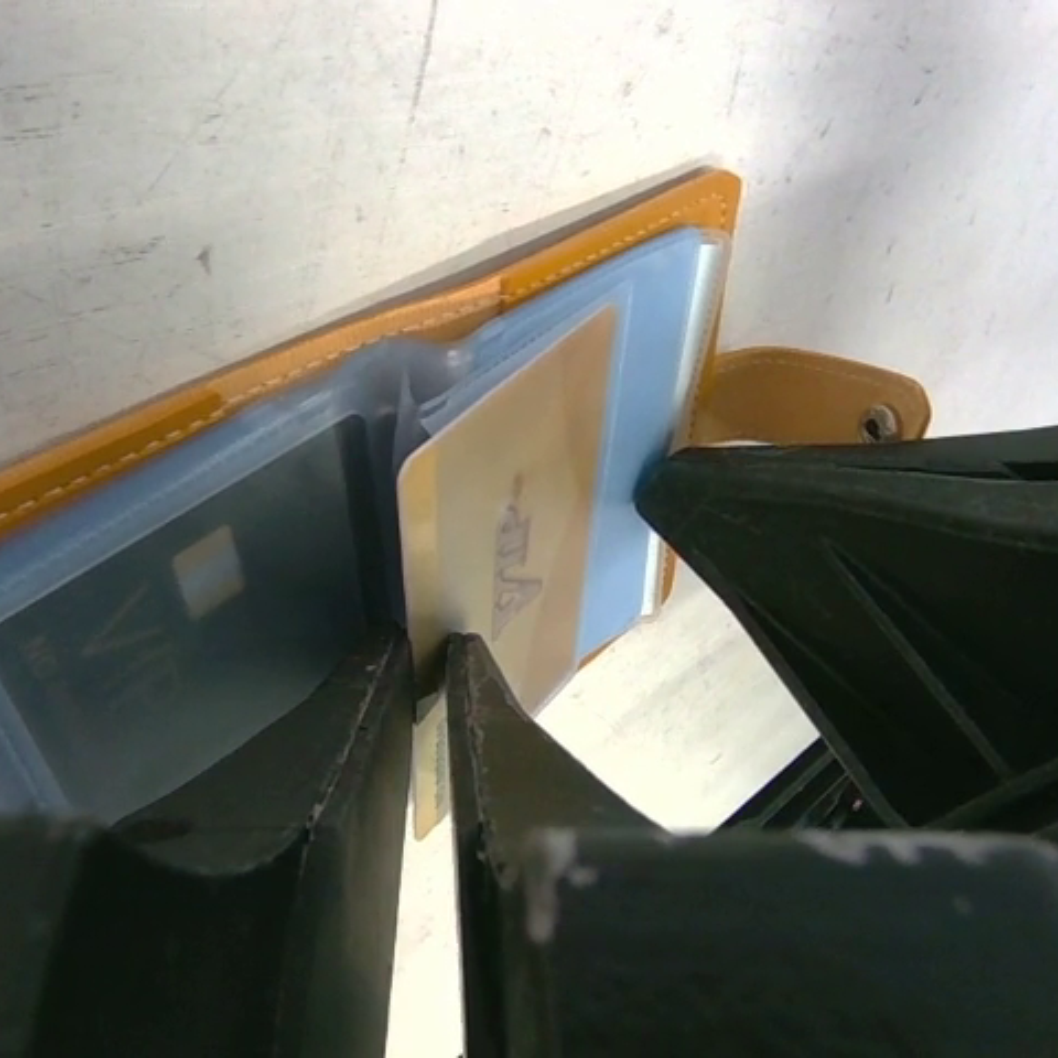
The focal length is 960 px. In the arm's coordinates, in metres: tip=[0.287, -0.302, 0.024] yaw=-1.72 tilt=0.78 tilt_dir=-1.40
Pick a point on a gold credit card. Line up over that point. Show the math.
Gold credit card: at (521, 505)
Where the gripper would land: (368, 603)
Error right in the picture ≈ 0.023 m
Error up in the picture ≈ 0.016 m
Picture right, in the arm's axes = (cos(yaw), sin(yaw)) = (cos(-1.72), sin(-1.72)) = (-0.149, -0.989)
Picture up, in the arm's axes = (-sin(yaw), cos(yaw)) = (0.989, -0.149)
Move = error right × picture right + error up × picture up = 0.023 × (-0.149, -0.989) + 0.016 × (0.989, -0.149) = (0.012, -0.025) m
Target = tip + move = (0.287, -0.302) + (0.012, -0.025) = (0.299, -0.327) m
Distance to move = √(0.012² + (-0.025)²) = 0.028 m
Already lined up (within 0.02 m)? 0.028 ≥ 0.02, so no
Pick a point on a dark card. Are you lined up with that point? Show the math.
Dark card: at (146, 616)
Where the gripper would land: (368, 603)
Error right in the picture ≈ -0.038 m
Error up in the picture ≈ 0.027 m
Picture right, in the arm's axes = (cos(yaw), sin(yaw)) = (cos(-1.72), sin(-1.72)) = (-0.149, -0.989)
Picture up, in the arm's axes = (-sin(yaw), cos(yaw)) = (0.989, -0.149)
Move = error right × picture right + error up × picture up = -0.038 × (-0.149, -0.989) + 0.027 × (0.989, -0.149) = (0.032, 0.034) m
Target = tip + move = (0.287, -0.302) + (0.032, 0.034) = (0.319, -0.268) m
Distance to move = √(0.032² + 0.034²) = 0.047 m
Lined up (within 0.02 m)? 0.047 ≥ 0.02, so no
